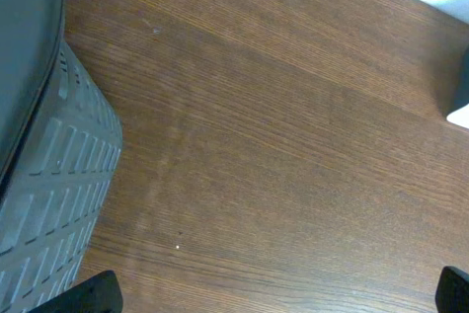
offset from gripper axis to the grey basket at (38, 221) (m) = left 0.13, then down 0.02
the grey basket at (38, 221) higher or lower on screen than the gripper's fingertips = higher
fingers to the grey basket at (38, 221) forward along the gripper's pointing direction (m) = 0.07
